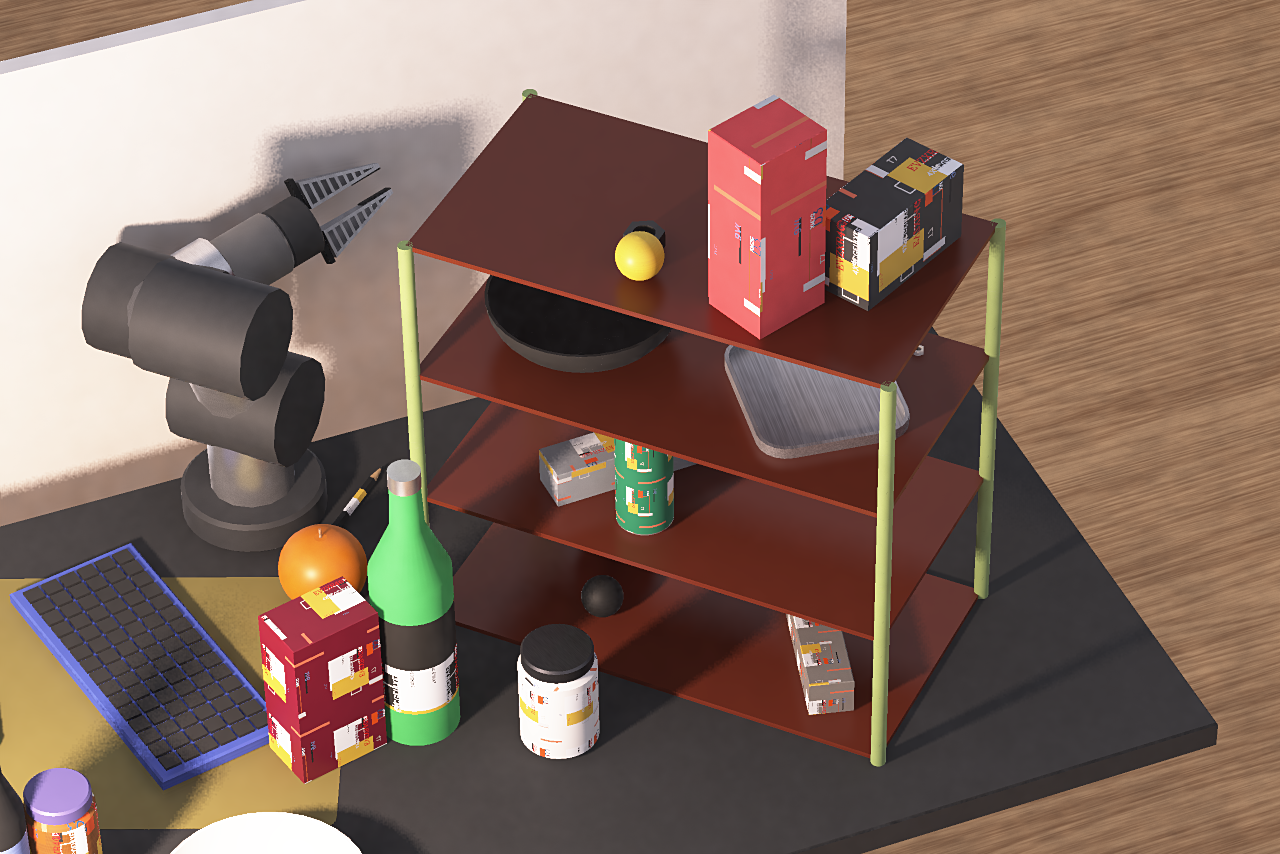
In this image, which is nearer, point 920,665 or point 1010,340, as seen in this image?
point 920,665

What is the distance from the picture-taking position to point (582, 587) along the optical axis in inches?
173.75

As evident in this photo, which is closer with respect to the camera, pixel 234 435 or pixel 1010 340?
pixel 234 435

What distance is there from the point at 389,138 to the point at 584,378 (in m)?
0.523

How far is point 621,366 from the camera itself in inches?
164.09

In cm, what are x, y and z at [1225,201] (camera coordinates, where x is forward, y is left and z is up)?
(587.1, -73.6, 28.4)

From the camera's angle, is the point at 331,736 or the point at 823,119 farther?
the point at 823,119

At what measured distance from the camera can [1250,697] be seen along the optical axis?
5.194 meters

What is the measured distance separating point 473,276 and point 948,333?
106.9cm

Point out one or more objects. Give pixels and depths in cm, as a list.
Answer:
- box [767, 216]: 391.6 cm
- bottle [414, 617]: 415.8 cm

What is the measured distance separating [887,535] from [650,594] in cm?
41.4

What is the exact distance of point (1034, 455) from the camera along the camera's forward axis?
5.509 m

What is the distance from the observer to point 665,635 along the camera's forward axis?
14.310 ft

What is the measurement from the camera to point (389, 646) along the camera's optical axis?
13.743 feet

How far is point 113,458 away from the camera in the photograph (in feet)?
15.509

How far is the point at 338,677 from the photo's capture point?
4.173 metres

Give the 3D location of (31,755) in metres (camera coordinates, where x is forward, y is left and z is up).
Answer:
(4.259, 0.555, -0.300)

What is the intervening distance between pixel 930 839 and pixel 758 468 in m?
1.047
